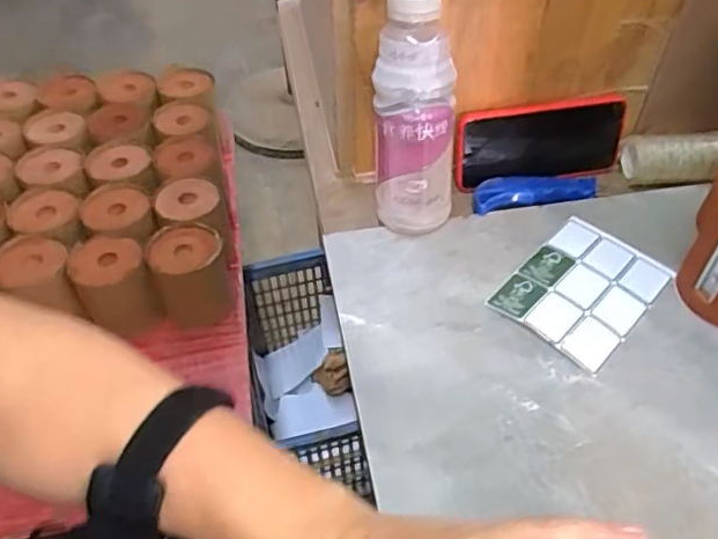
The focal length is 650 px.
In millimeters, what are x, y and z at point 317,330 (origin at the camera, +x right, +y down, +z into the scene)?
(-79, 117, 1263)

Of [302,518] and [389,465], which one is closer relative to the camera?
[302,518]

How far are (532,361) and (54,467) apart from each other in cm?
32.0

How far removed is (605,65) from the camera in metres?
0.565

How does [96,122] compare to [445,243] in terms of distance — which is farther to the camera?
[96,122]

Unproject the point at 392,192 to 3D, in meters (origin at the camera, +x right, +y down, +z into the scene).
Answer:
(0.029, -0.065, 0.547)

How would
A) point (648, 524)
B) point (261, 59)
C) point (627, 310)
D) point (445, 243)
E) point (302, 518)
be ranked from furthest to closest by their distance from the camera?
1. point (261, 59)
2. point (445, 243)
3. point (627, 310)
4. point (648, 524)
5. point (302, 518)

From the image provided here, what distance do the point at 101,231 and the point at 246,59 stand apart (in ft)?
4.122

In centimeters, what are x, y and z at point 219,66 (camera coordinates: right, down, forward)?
(-41.1, -59.9, 191.6)

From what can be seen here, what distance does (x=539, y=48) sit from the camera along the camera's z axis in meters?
0.545

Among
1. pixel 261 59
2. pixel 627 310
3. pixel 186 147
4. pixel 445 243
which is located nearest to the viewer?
pixel 627 310

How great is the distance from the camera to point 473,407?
0.455 metres

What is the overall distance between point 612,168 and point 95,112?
0.705m

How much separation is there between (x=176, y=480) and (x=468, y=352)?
25.1cm

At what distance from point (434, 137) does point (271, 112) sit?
1.281m

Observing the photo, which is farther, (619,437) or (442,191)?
(442,191)

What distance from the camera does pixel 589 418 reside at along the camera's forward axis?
0.451 m

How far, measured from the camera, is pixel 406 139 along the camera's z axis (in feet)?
1.669

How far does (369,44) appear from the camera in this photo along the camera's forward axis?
0.518m

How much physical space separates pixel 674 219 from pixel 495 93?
205mm

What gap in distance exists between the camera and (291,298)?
118.5cm

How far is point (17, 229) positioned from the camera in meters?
0.801

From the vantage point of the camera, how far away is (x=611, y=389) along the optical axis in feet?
1.528
